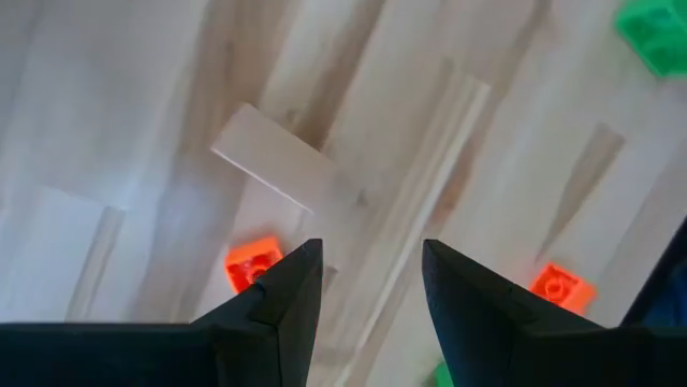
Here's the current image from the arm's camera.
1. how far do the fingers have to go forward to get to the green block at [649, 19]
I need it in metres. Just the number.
0.158
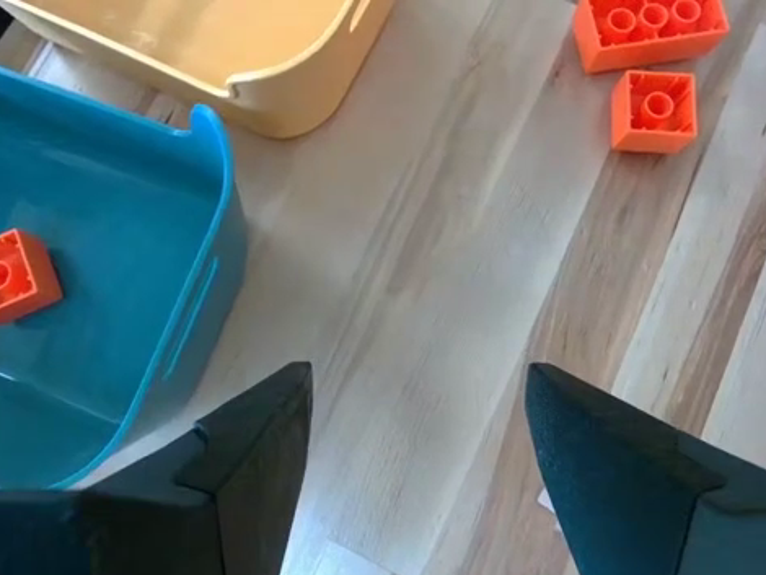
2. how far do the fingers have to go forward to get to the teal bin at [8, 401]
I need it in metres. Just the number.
0.111
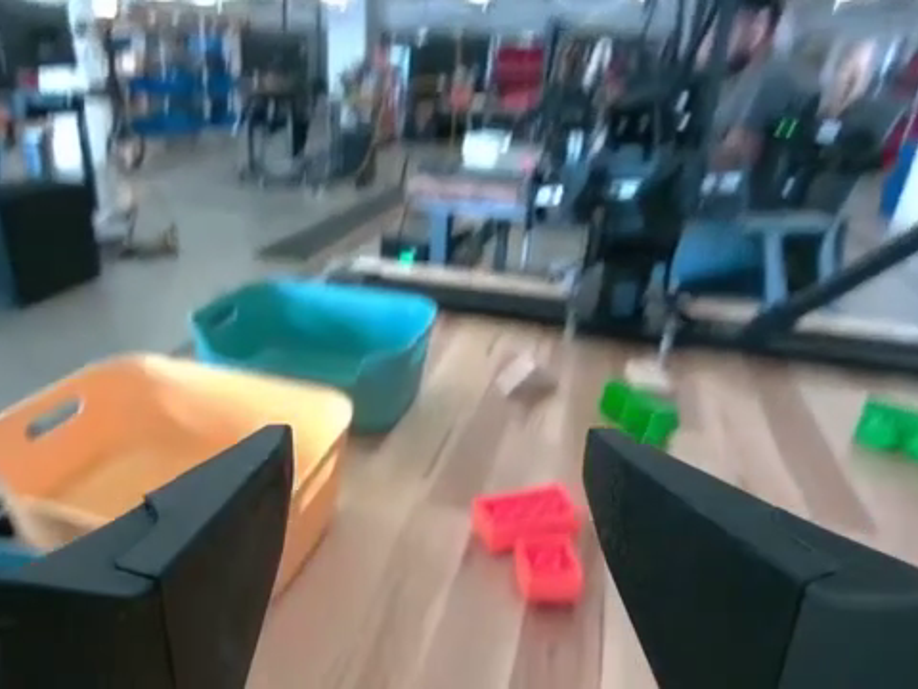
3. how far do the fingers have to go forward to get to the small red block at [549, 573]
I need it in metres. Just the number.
0.200
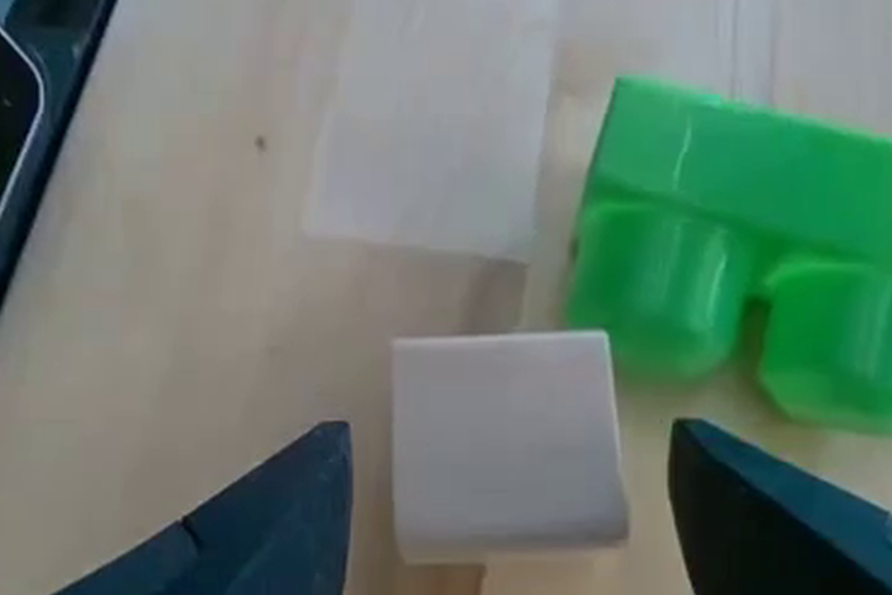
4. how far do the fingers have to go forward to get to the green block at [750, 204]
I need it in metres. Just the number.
0.018
